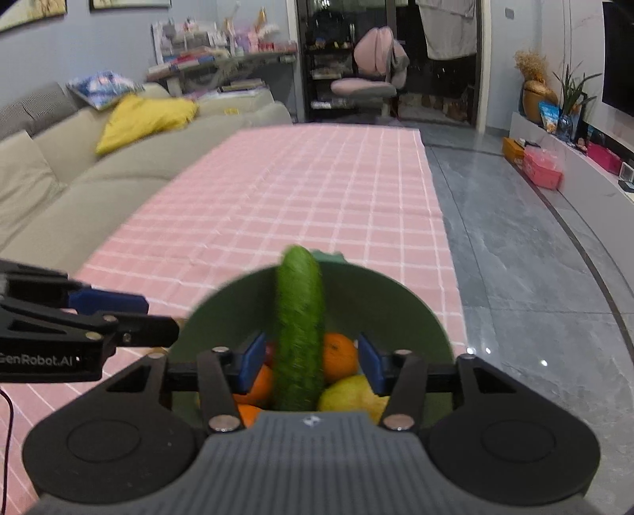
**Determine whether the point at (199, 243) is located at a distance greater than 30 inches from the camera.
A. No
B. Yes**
A

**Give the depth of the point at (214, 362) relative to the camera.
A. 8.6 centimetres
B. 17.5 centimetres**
A

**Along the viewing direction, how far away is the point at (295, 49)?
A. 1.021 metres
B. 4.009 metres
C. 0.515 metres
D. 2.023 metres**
D

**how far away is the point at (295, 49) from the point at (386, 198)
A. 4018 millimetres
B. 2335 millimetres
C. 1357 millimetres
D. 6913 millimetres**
B

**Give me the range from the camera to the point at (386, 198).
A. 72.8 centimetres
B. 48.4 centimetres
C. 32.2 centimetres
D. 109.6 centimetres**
B

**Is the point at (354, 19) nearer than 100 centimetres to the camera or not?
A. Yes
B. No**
B

